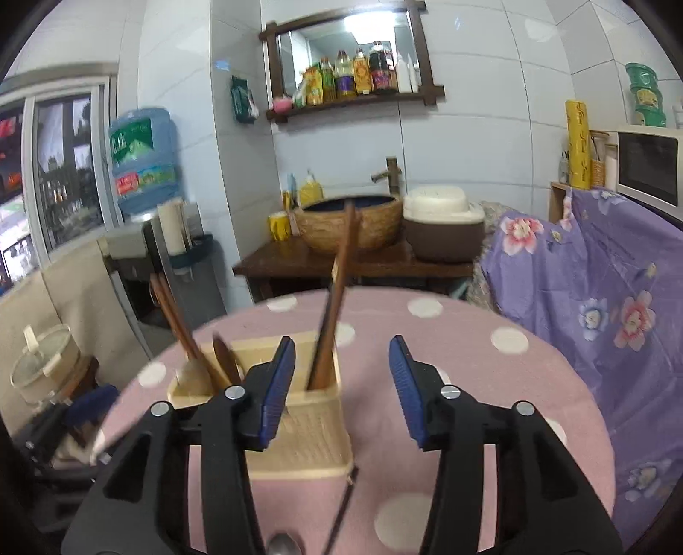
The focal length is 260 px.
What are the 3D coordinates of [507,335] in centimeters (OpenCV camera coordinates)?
(29.2, 10.6, 38.8)

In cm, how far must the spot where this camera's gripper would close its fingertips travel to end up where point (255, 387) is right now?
5.7

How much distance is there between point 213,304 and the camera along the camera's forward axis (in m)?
0.998

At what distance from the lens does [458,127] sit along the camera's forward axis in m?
0.883

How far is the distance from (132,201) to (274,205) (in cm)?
63.7

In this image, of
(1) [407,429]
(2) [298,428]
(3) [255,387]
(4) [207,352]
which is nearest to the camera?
(3) [255,387]

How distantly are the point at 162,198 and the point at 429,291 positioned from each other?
962 mm

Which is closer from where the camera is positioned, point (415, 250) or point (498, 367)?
point (498, 367)

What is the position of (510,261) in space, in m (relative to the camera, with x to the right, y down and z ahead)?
(0.453, -0.039, 0.602)

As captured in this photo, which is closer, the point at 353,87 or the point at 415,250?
the point at 415,250

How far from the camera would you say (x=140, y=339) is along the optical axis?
0.888 m

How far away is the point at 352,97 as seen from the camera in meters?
0.860

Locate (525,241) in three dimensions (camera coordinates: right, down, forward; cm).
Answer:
(49.5, -9.1, 57.9)

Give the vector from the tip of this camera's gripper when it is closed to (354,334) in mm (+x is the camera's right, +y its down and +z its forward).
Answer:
(22, 70, 333)

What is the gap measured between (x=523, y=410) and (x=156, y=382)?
0.532m

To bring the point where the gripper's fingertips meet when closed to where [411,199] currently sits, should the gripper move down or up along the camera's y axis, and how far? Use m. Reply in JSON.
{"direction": "up", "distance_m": 0.237}

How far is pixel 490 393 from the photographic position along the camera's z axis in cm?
29.2

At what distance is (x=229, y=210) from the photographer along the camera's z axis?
864 mm

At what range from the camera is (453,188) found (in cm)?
71.0

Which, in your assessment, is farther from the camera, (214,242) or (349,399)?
(214,242)

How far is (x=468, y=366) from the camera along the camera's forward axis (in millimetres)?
349

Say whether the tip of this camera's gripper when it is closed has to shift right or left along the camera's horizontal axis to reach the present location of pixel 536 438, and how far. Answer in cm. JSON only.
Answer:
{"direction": "right", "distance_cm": 5.6}

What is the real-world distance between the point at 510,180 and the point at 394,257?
0.689 meters

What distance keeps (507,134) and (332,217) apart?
2.779 feet

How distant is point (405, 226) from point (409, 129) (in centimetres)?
53.8

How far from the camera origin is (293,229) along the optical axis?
3.676ft

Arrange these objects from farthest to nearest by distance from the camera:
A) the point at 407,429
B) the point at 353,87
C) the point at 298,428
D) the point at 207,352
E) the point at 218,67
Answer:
1. the point at 353,87
2. the point at 218,67
3. the point at 407,429
4. the point at 207,352
5. the point at 298,428
